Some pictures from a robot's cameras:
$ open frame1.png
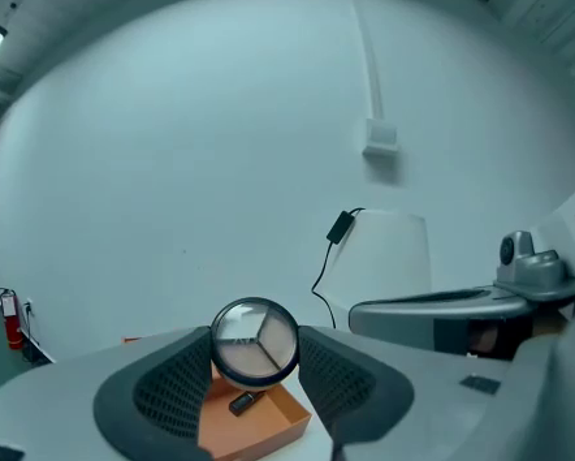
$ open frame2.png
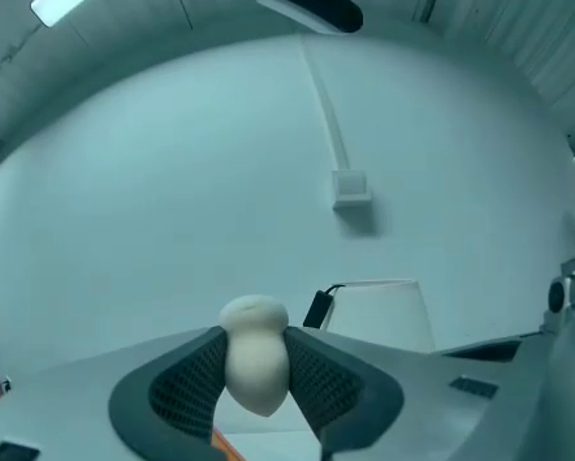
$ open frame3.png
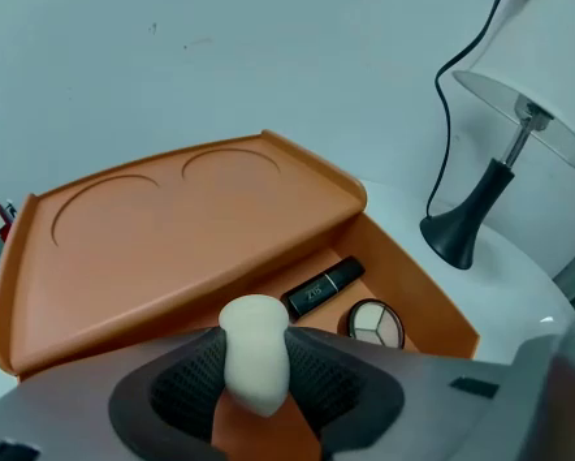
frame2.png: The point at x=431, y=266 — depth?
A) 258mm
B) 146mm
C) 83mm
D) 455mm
D) 455mm
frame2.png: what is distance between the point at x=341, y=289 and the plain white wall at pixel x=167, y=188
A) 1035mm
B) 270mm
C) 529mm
C) 529mm
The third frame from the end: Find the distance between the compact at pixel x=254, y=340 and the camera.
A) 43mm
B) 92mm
B) 92mm
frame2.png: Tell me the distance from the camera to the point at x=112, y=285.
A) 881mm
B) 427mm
B) 427mm
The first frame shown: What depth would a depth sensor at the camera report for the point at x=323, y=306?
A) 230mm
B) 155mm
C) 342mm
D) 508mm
D) 508mm
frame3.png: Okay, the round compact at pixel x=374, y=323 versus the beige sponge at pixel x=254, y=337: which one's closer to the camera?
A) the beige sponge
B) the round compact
A) the beige sponge
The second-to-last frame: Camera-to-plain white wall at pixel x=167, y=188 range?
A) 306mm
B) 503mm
B) 503mm
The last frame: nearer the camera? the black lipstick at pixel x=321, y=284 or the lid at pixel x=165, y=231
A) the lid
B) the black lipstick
A) the lid
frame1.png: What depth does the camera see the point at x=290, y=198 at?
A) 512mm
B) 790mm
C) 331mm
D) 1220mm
A) 512mm
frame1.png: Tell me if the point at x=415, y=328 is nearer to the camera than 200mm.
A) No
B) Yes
B) Yes
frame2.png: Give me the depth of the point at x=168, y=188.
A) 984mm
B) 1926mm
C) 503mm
C) 503mm
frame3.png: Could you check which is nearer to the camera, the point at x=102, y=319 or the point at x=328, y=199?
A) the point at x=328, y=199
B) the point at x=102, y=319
B) the point at x=102, y=319
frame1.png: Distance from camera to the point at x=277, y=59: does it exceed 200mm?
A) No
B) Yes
B) Yes
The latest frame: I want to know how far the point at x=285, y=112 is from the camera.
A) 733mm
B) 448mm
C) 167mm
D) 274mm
D) 274mm
